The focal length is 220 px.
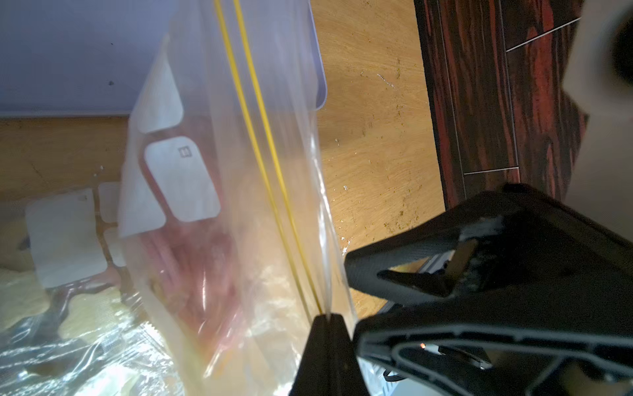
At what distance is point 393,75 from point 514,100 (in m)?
0.266

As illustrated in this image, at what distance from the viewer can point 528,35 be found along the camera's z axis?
426 millimetres

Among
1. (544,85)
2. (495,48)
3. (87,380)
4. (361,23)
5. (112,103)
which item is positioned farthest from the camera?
(495,48)

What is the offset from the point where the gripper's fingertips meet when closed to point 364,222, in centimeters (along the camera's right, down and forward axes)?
(6.7, -1.7, 27.0)

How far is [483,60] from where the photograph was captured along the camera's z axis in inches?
19.10

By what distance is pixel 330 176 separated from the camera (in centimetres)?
31.9

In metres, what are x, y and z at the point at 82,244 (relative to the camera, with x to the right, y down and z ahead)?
(-0.155, 0.026, 0.142)

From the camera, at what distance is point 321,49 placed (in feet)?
1.039

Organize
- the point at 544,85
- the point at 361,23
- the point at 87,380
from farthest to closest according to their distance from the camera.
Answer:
1. the point at 544,85
2. the point at 361,23
3. the point at 87,380

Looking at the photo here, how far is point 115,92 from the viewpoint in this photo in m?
0.172

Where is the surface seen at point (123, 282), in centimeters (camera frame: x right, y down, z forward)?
(-14.2, 5.4, 15.6)

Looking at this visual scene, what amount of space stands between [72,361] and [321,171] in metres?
0.261

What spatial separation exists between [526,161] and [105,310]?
0.685 metres

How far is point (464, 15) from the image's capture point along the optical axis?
1.603 ft

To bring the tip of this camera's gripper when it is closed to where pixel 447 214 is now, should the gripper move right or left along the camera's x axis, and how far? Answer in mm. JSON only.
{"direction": "right", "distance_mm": 58}

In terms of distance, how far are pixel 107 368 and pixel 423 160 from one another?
1.813 feet

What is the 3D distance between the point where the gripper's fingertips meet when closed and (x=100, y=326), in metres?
0.157

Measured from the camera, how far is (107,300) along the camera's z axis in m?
0.149

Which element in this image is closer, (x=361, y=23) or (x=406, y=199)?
(x=361, y=23)

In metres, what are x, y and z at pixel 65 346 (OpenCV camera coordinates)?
(-0.153, 0.080, 0.131)

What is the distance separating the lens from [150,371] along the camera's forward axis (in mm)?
162

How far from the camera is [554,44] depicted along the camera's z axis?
1.333ft

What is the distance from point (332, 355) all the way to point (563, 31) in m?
0.626

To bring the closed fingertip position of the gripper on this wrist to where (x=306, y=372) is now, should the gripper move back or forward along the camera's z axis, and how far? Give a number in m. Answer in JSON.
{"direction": "back", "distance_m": 0.031}

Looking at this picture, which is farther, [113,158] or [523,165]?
[523,165]

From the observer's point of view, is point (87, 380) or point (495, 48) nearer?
point (87, 380)

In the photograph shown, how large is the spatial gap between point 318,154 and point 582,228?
255mm
